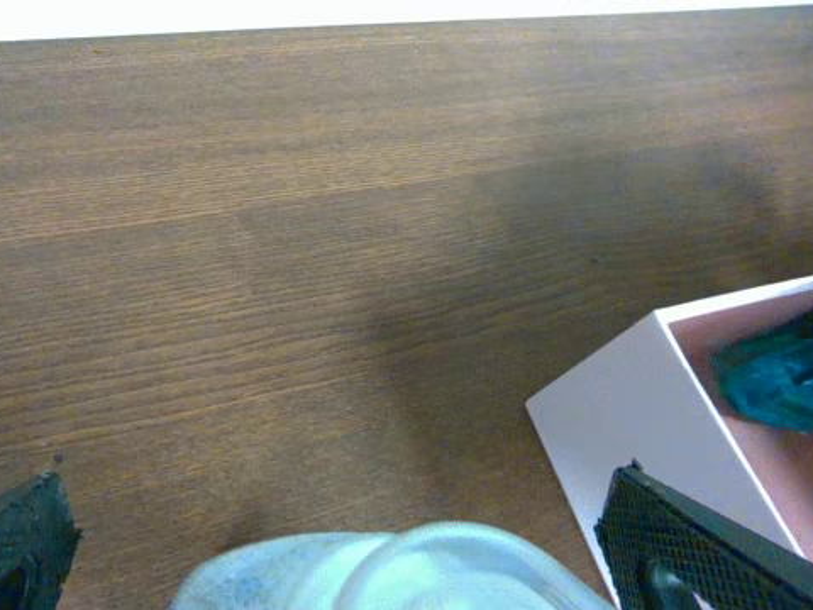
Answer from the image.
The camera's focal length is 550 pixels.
- how much further does the gripper need to advance to be level with the teal bottle @ (801, 371)
Answer in mm.
= 142
- what's the side-to-side gap from the fingers to the teal bottle @ (801, 371)
Answer in mm.
= 213 right
